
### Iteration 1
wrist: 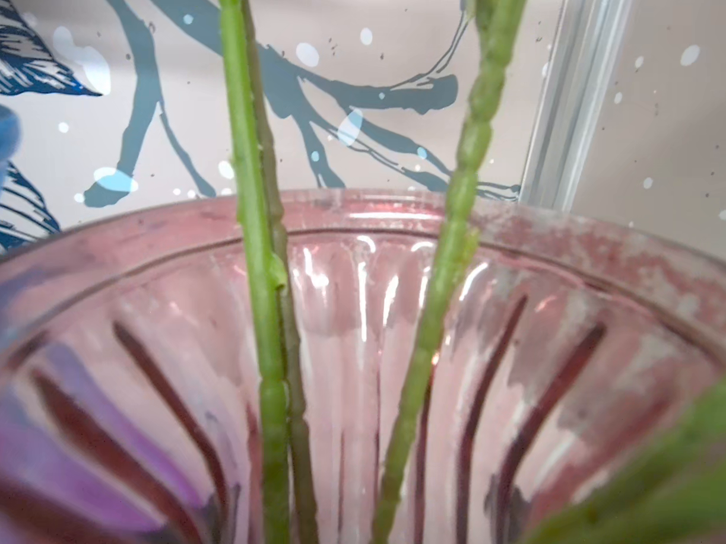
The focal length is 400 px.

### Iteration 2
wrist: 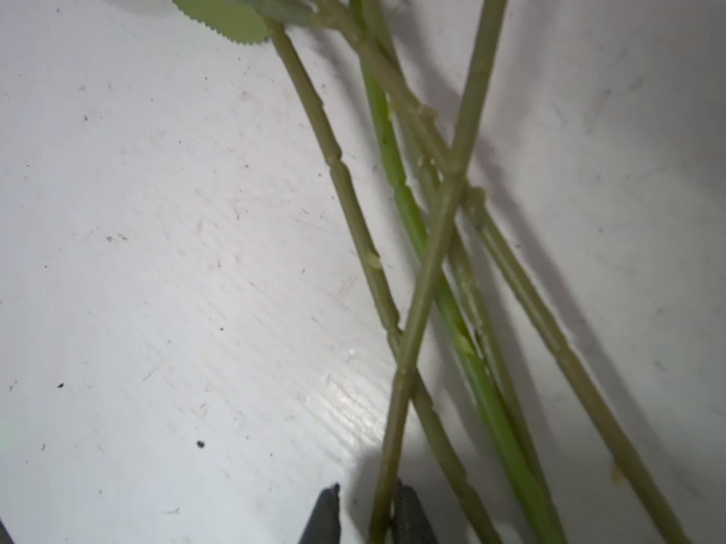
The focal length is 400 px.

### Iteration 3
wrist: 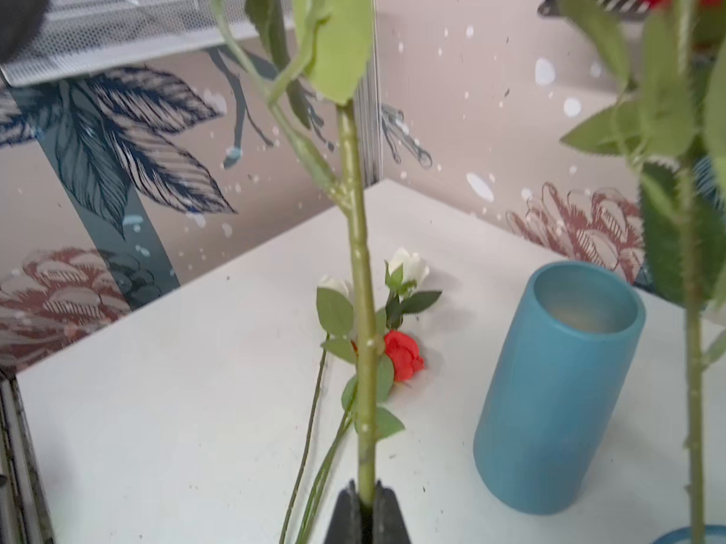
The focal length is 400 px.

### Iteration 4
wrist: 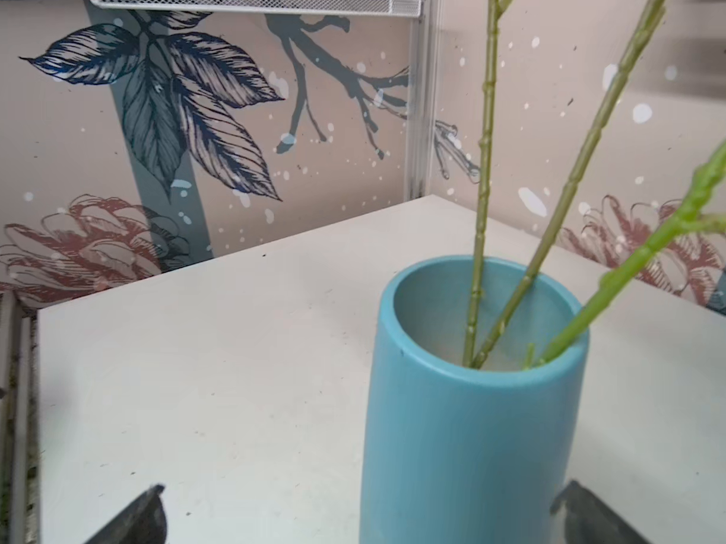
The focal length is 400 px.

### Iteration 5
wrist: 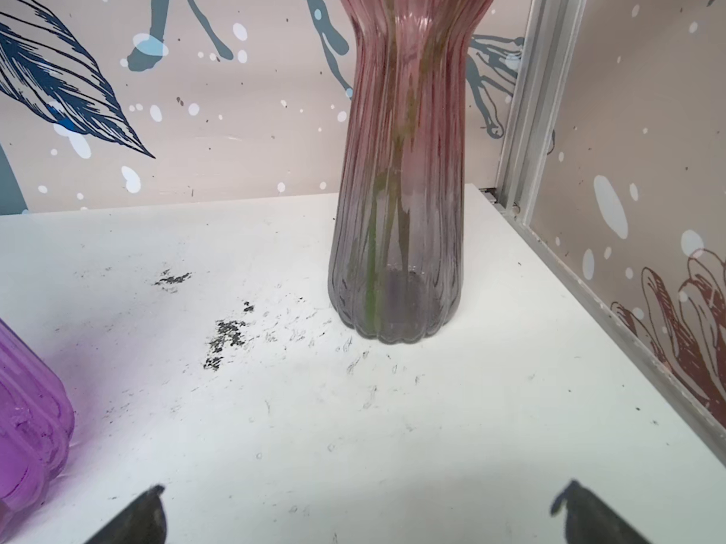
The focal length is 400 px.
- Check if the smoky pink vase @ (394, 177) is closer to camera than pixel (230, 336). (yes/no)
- Yes.
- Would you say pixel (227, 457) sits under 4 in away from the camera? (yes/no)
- No.
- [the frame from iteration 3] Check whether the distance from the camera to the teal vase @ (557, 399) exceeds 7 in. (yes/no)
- Yes.
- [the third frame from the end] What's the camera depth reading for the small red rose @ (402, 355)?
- 17.9 in.
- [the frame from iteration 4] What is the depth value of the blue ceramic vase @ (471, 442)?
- 4.8 in.
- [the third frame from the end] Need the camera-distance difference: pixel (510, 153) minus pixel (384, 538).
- 23.0 in.
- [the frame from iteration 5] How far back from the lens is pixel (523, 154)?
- 19.1 in.
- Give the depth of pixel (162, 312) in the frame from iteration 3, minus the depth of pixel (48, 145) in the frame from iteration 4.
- 3.3 in.
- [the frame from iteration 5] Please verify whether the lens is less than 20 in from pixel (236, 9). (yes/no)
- Yes.
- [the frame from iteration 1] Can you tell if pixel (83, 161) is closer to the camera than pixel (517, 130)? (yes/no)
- Yes.
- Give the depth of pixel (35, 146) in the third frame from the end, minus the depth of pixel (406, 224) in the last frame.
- 10.9 in.
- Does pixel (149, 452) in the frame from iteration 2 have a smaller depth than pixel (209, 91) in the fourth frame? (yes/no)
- Yes.
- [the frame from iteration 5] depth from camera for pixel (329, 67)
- 17.0 in.
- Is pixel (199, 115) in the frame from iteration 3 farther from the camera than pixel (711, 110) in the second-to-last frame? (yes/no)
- Yes.
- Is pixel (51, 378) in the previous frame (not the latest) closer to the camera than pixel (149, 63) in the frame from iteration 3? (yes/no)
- Yes.
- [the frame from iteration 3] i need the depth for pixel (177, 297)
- 25.1 in.
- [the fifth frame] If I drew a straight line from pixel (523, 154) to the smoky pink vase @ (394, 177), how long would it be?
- 12.3 in.
